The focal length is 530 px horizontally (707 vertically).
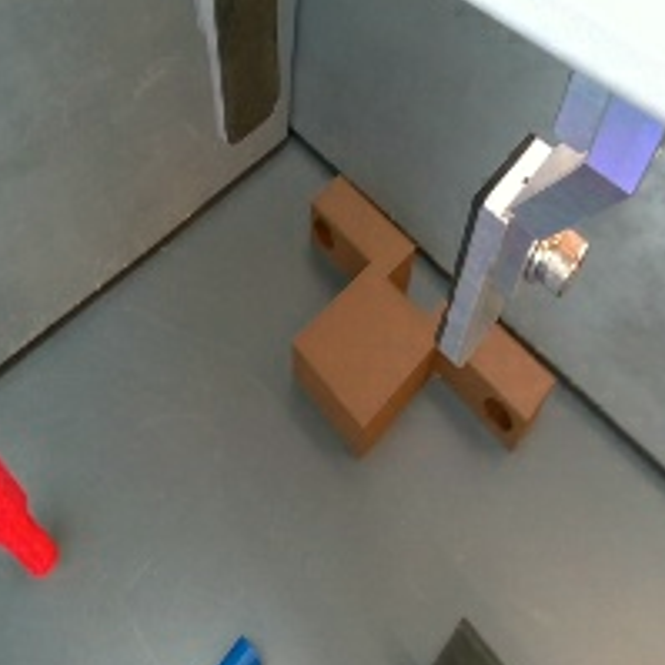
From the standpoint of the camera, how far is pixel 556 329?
1.121 feet

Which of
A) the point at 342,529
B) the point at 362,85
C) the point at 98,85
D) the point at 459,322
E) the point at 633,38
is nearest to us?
the point at 633,38

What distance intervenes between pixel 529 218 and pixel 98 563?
26.4cm

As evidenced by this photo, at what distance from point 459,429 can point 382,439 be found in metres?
0.048

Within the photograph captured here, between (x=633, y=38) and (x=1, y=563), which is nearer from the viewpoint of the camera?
(x=633, y=38)

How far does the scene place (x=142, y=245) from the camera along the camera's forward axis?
368mm

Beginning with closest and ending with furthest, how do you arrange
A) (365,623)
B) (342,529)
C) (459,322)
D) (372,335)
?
(459,322)
(365,623)
(342,529)
(372,335)

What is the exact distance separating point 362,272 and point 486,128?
11.3 centimetres

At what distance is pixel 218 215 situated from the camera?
0.399 metres

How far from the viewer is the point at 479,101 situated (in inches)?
14.26

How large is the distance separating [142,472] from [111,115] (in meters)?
0.184

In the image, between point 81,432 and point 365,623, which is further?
point 81,432

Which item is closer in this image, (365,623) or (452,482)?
(365,623)

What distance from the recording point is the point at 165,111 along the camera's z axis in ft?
1.216

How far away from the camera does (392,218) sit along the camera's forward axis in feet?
1.314

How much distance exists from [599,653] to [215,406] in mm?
233

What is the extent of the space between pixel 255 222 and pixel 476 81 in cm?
17.5

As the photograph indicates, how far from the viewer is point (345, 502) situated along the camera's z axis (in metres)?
0.302

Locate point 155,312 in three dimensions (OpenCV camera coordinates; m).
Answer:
(-0.122, -0.010, 0.355)

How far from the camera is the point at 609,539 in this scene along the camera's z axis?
11.80 inches

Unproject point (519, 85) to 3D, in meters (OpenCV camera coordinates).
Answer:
(0.125, -0.124, 0.350)

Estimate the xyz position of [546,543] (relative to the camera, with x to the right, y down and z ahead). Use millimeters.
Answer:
(119, 88, 297)

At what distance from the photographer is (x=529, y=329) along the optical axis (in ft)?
1.146
